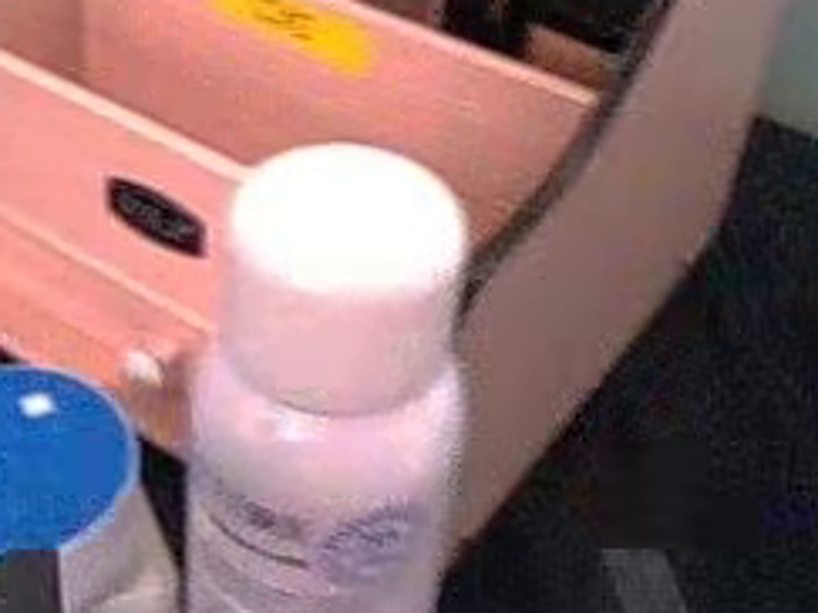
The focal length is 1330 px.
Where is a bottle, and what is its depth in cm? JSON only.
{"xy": [324, 513], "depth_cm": 19.8}
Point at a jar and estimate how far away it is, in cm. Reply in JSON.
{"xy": [8, 513], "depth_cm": 25.6}
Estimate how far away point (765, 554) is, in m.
0.324
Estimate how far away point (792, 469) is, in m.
0.347
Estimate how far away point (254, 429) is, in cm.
19.7
